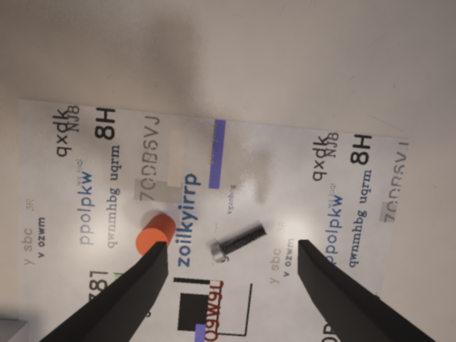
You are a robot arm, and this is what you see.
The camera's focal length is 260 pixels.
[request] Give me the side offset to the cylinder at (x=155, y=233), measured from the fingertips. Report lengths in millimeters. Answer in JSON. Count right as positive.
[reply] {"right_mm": -62}
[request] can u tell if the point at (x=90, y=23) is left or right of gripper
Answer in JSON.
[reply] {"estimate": "left"}
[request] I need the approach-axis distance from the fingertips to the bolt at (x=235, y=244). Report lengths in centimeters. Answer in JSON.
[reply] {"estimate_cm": 9.4}
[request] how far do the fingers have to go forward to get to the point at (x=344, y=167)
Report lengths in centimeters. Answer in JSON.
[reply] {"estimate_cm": 10.9}
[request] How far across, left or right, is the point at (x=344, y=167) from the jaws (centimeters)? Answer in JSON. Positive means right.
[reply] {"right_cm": 10.9}
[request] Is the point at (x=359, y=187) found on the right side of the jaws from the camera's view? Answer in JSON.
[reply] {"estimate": true}
